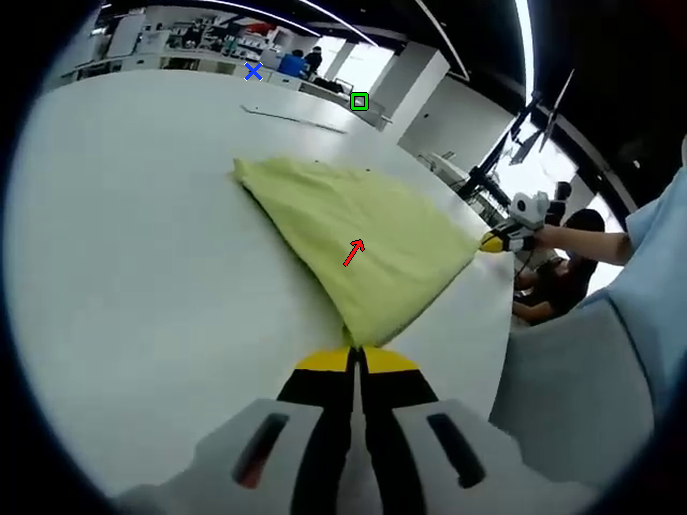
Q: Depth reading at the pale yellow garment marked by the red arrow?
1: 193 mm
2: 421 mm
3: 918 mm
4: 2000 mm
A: 1: 193 mm
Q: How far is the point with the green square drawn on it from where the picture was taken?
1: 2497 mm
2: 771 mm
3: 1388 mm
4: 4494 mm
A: 1: 2497 mm
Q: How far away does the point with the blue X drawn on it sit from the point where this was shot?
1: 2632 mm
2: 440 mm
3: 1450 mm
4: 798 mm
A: 3: 1450 mm
